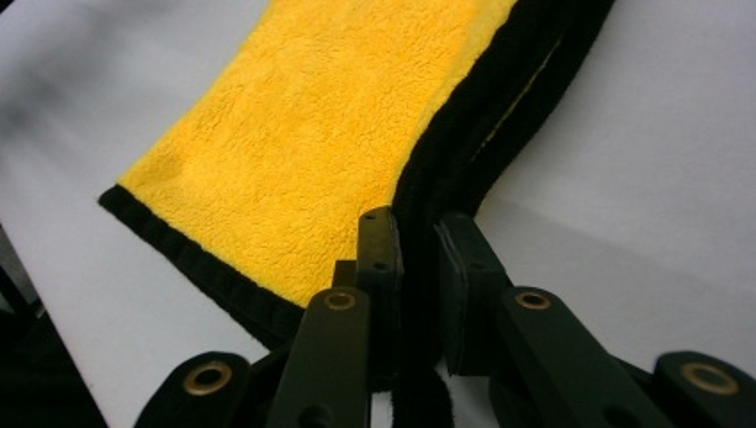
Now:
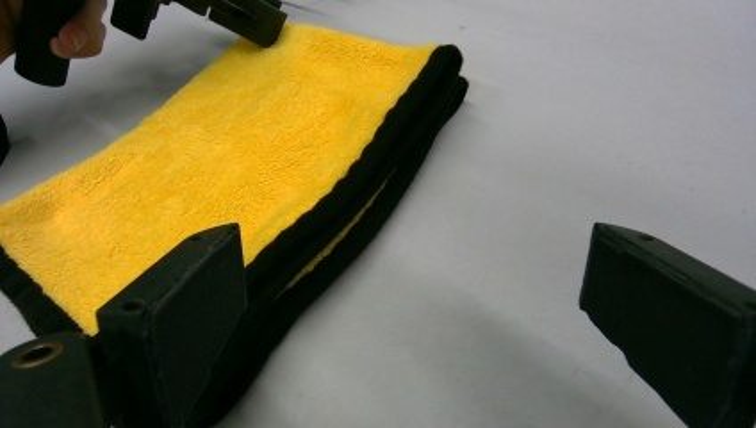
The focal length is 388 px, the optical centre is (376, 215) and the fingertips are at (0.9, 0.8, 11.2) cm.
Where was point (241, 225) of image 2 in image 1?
[400, 141]
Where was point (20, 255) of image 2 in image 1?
[167, 214]
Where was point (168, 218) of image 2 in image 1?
[308, 147]
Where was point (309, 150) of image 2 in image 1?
[459, 31]
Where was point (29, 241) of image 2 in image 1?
[170, 198]
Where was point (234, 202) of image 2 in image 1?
[383, 113]
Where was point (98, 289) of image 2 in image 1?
[258, 238]
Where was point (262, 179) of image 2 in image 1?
[410, 79]
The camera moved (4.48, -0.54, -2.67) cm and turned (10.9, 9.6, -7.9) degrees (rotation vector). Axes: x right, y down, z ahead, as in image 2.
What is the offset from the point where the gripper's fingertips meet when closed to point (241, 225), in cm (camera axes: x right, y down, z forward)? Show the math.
In image 1: (400, 141)
Lens distortion: small
With the camera's turn undone = (400, 141) rotated by (-10.9, -9.6, 7.9) degrees = (340, 215)
Disparity in x = 340 - 241 = 99 px
Pixels from centre = 340 - 376 = -36 px
Depth = (focal length * move right - pixels from centre * move ahead) / disparity = (388 * 4.48 - (-36) * (-2.67)) / 99 = (1738.24 - 96.12) / 99 = 1642.12 / 99 = 16.6 cm
Right of the camera = (x - centre x) * depth / focal length = (241 - 376) * 16.6 / 388 = -5.8 cm
Down from the camera = (y - centre y) * depth / focal length = (225 - 215) * 16.6 / 388 = 0.4 cm
Offset = (right, down, depth) - fingertips = (-5.8, 0.4, 16.6) - (0.9, 0.8, 11.2) = (-6.7, -0.4, 5.4) cm
Is that point where the fingertips would close? no
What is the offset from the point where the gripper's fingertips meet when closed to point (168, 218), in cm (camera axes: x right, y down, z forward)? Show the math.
In image 1: (308, 147)
Lens distortion: small
With the camera's turn undone = (308, 147) rotated by (-10.9, -9.6, 7.9) degrees = (246, 207)
Disparity in x = 246 - 168 = 78 px
Pixels from centre = 246 - 376 = -130 px
Depth = (focal length * move right - pixels from centre * move ahead) / disparity = (388 * 4.48 - (-130) * (-2.67)) / 78 = (1738.24 - 347.1) / 78 = 1391.14 / 78 = 17.8 cm
Right of the camera = (x - centre x) * depth / focal length = (168 - 376) * 17.8 / 388 = -9.5 cm
Down from the camera = (y - centre y) * depth / focal length = (218 - 215) * 17.8 / 388 = 0.1 cm
Offset = (right, down, depth) - fingertips = (-9.5, 0.1, 17.8) - (0.9, 0.8, 11.2) = (-10.4, -0.7, 6.6) cm
Is that point where the fingertips would close? no
